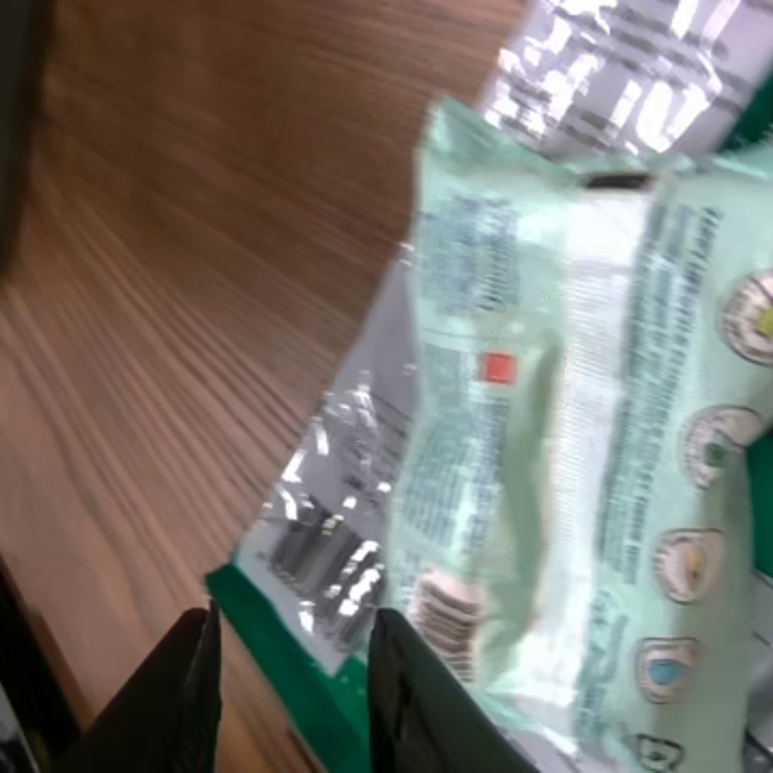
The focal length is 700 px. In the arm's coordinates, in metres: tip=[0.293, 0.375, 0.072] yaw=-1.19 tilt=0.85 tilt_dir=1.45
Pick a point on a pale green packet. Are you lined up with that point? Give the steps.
Pale green packet: pixel (636, 286)
Where the gripper would land if lowered vertically: (465, 567)
Error right in the picture ≈ 0.028 m
Error up in the picture ≈ 0.049 m
Picture right, in the arm's axes = (cos(yaw), sin(yaw)) = (cos(-1.19), sin(-1.19)) = (0.372, -0.928)
Picture up, in the arm's axes = (-sin(yaw), cos(yaw)) = (0.928, 0.372)
Move = error right × picture right + error up × picture up = 0.028 × (0.372, -0.928) + 0.049 × (0.928, 0.372) = (0.056, -0.008) m
Target = tip + move = (0.293, 0.375) + (0.056, -0.008) = (0.349, 0.367) m
Length of the move = √(0.056² + (-0.008)²) = 0.057 m
Lined up (within 0.02 m)? 0.057 ≥ 0.02, so no
